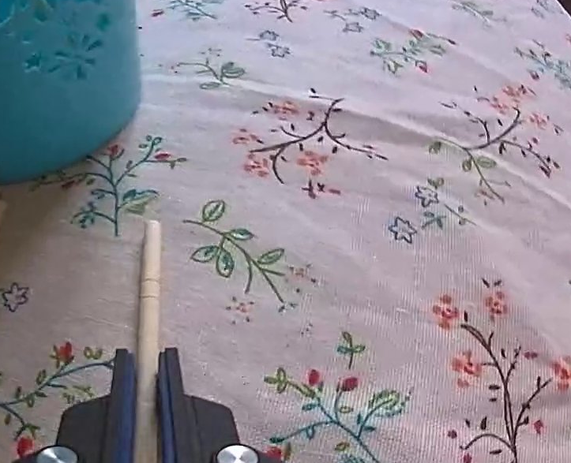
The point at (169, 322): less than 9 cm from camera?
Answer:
No
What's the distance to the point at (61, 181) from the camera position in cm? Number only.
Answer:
16.5
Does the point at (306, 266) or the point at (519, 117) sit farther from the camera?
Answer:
point at (519, 117)
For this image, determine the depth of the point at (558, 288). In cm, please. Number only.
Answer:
15.1
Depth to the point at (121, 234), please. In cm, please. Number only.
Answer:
15.3
